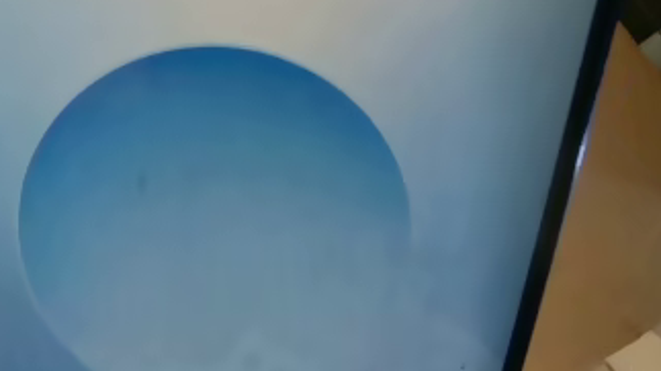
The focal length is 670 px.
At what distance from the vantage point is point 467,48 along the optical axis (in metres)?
0.077

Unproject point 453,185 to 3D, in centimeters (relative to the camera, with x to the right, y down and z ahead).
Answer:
(1.4, 0.0, 8.2)

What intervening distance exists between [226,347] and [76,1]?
45mm

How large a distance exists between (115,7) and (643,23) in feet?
3.275

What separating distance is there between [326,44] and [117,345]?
4.5 cm

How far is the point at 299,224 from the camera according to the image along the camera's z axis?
80 millimetres

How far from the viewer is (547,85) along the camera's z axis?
8.0 centimetres

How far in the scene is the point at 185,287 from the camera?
8.0cm

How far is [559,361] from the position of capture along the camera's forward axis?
936 millimetres

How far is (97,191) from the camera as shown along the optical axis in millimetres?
75

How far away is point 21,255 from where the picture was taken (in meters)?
0.075

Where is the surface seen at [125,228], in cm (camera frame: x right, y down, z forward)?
(-2.4, 0.5, 7.7)

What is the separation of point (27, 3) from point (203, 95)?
0.021 metres

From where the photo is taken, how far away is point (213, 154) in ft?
0.249

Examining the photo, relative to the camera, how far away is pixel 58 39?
0.069 m

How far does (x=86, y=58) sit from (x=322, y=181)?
0.030 meters

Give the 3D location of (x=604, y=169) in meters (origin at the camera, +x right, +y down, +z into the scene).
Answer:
(0.339, -0.019, 0.915)
